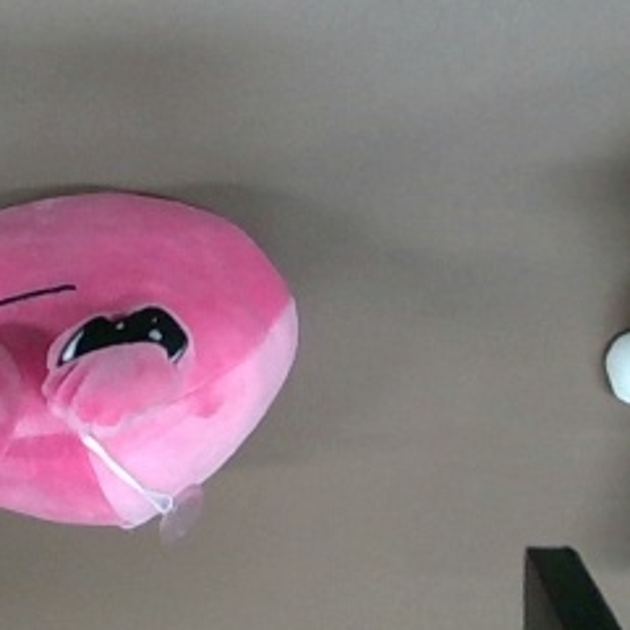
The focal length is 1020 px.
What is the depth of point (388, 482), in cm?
55.7
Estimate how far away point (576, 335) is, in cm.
54.1
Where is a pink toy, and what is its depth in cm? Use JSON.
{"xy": [82, 351], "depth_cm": 34.7}
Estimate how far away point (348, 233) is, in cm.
52.6
